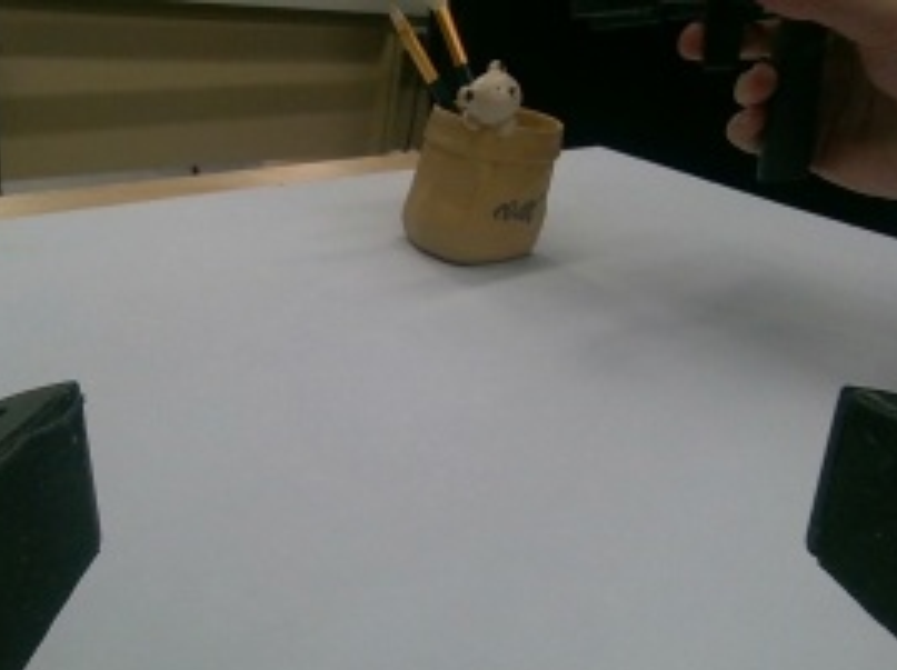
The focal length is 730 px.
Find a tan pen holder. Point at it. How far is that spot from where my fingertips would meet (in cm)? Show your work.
Where the fingertips would meet: at (441, 413), depth ≈ 11.2 cm
Tan pen holder: at (478, 198), depth ≈ 39.6 cm
Ahead = object depth - fingertip depth = 39.6 - 11.2 = 28.4 cm
Right of the fingertips ≈ 4.6 cm
Down from the fingertips ≈ -11.3 cm
Total distance = sqrt(ahead^2 + right^2 + down^2) = sqrt(28.4^2 + 4.6^2 + (-11.3)^2) = 30.9 cm
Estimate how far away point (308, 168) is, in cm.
61.8
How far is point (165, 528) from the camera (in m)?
0.211
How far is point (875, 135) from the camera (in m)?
0.345
